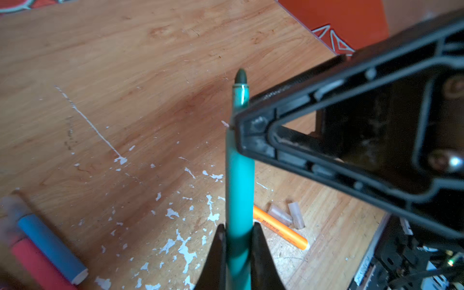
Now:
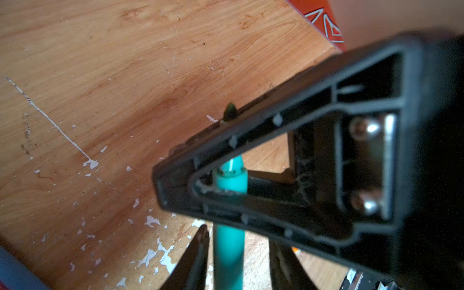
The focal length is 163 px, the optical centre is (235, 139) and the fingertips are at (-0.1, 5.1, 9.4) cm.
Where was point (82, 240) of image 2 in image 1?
[112, 226]
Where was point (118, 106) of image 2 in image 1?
[144, 111]
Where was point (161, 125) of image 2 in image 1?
[181, 128]
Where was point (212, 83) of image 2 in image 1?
[226, 92]
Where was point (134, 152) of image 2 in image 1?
[157, 151]
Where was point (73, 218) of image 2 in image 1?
[105, 207]
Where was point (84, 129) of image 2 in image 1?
[116, 130]
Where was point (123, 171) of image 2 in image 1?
[148, 168]
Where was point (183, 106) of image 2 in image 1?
[200, 112]
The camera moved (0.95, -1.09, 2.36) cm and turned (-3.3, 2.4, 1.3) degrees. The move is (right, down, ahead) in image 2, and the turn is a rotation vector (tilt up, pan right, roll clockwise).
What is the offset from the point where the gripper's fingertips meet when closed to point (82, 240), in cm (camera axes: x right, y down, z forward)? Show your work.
Match in image 1: (112, 226)
Lens distortion: small
With the camera's turn undone = (112, 226) rotated by (3.3, -2.4, -1.3) degrees = (107, 220)
Shift in x = 107 - 82 = 25 px
Pixels from centre = 107 - 235 = -128 px
Depth = (focal length * move right - pixels from centre * move ahead) / shift = (163 * 0.95 - (-128) * 2.36) / 25 = (154.85 - (-302.08)) / 25 = 456.93 / 25 = 18.3 cm
Right of the camera ~ -17.3 cm
Down from the camera ~ 10.6 cm
Offset = (right, down, depth) - fingertips = (-17.3, 10.6, 18.3) - (-0.1, 5.1, 9.4) = (-17.2, 5.5, 8.9) cm
Between the fingers? no
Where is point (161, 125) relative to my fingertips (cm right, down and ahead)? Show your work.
Match in image 1: (181, 128)
Lens distortion: small
With the camera's turn undone = (181, 128) rotated by (3.3, -2.4, -1.3) degrees = (173, 120)
Shift in x = 173 - 161 = 12 px
Pixels from centre = 173 - 235 = -62 px
Depth = (focal length * move right - pixels from centre * move ahead) / shift = (163 * 0.95 - (-62) * 2.36) / 12 = (154.85 - (-146.32)) / 12 = 301.17 / 12 = 25.1 cm
Right of the camera ~ -11.5 cm
Down from the camera ~ -2.0 cm
Offset = (right, down, depth) - fingertips = (-11.5, -2.0, 25.1) - (-0.1, 5.1, 9.4) = (-11.4, -7.1, 15.7) cm
Between the fingers? no
